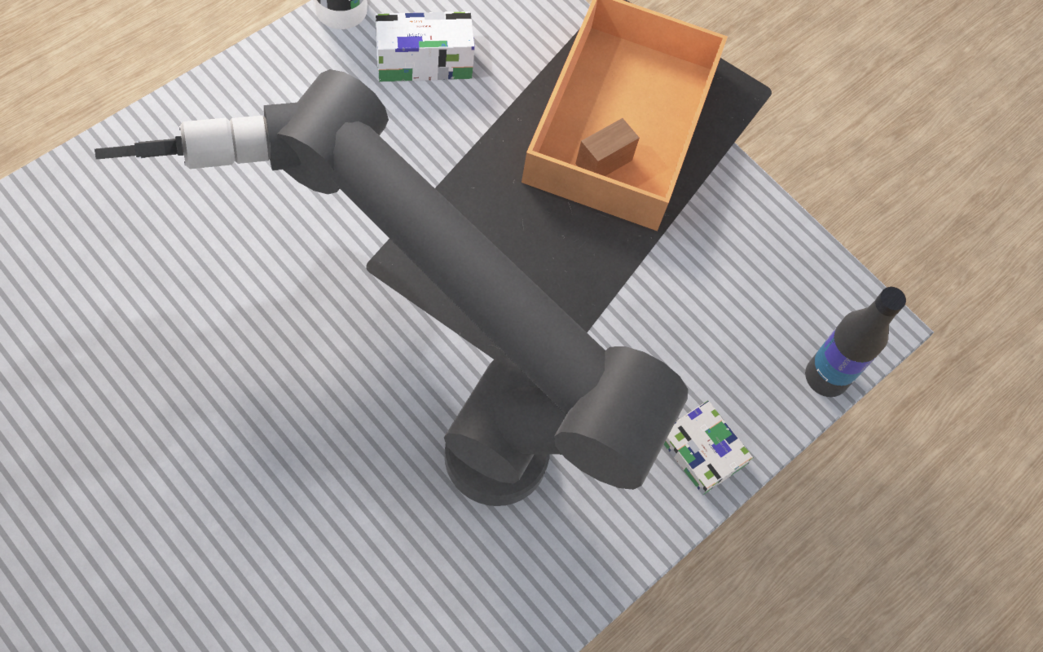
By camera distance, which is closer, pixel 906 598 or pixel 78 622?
pixel 78 622

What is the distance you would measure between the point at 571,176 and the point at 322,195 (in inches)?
13.36

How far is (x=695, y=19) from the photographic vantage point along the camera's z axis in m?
2.666

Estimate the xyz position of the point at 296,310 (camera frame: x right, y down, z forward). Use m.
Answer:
(-0.292, -0.021, 1.526)

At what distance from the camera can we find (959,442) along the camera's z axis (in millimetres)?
2281

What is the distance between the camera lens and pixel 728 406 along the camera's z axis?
1525 millimetres

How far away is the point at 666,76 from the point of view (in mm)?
1738

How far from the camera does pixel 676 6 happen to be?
267.7cm

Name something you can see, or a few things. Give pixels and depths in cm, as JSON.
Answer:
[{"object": "bottle", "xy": [854, 345], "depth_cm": 141.6}]

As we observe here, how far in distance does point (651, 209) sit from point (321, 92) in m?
0.482

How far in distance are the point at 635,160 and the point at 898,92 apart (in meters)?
1.213

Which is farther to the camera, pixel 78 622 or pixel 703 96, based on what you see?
pixel 703 96

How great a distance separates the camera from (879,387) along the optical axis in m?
2.316

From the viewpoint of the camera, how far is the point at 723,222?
5.392 ft

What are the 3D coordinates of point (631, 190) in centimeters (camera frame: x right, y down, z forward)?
(14.6, -18.0, 156.3)

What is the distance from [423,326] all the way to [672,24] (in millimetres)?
579

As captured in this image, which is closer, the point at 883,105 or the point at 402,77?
the point at 402,77

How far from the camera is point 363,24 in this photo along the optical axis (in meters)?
1.730
